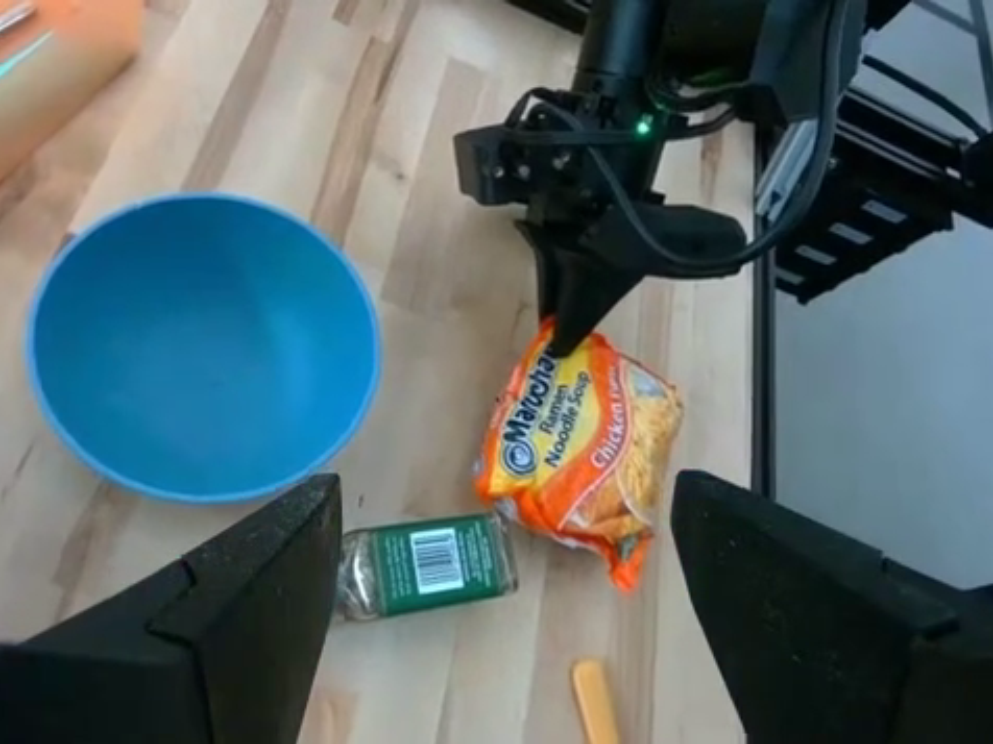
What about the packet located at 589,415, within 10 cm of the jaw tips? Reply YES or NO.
NO
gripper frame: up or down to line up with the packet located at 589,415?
down
